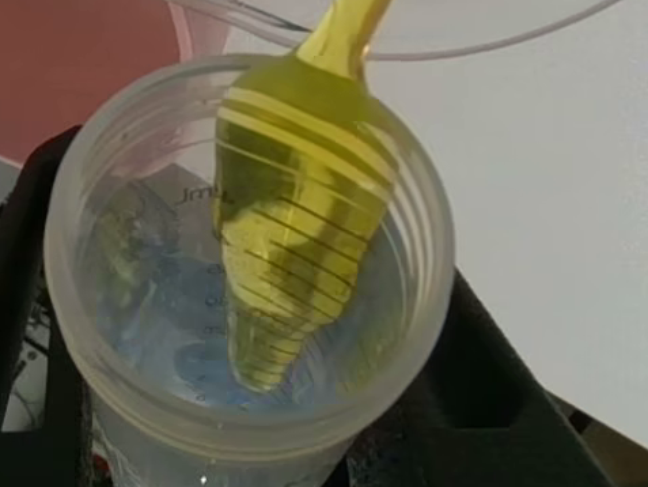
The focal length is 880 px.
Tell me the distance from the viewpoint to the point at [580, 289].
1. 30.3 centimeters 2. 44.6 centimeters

1. 30.3 centimeters

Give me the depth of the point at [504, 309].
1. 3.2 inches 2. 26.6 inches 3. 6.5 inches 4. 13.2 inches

4. 13.2 inches

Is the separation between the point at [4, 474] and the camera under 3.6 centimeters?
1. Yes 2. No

2. No

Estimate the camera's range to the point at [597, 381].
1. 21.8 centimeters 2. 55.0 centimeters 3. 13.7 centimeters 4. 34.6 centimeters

4. 34.6 centimeters

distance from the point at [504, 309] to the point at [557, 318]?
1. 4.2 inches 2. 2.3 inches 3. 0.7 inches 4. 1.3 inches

3. 0.7 inches

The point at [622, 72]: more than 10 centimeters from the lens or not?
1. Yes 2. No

1. Yes

